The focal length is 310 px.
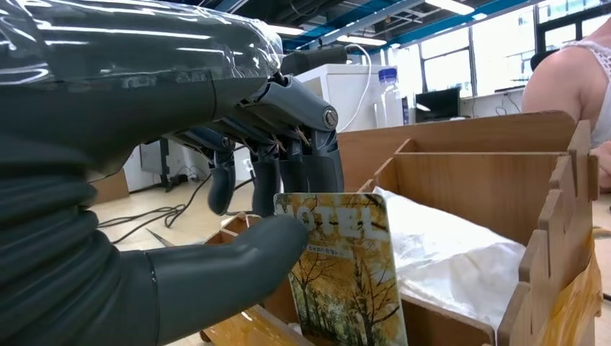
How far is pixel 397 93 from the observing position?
1.745 ft

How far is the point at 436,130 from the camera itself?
0.21m

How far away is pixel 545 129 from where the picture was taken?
0.16 metres
